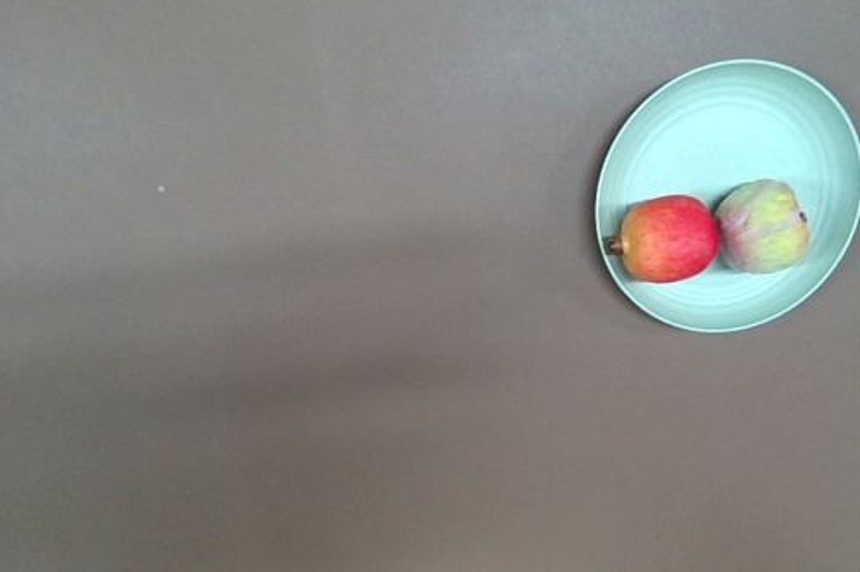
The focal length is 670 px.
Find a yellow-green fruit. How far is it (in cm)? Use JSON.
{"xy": [760, 219], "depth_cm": 52.2}
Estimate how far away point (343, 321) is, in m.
0.62
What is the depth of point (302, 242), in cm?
60.0
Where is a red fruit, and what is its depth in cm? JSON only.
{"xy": [669, 240], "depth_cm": 52.4}
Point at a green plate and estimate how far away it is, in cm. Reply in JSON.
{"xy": [726, 124], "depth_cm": 55.3}
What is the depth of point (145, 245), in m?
0.60
